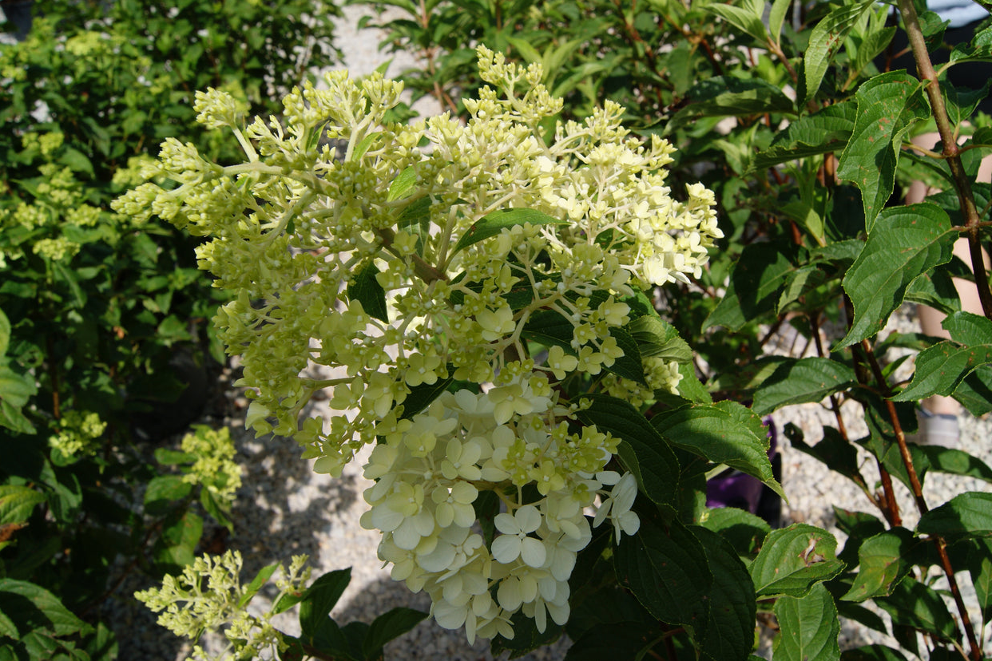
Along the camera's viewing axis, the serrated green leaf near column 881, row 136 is 44 cm out.
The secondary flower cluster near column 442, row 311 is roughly 23 cm across.
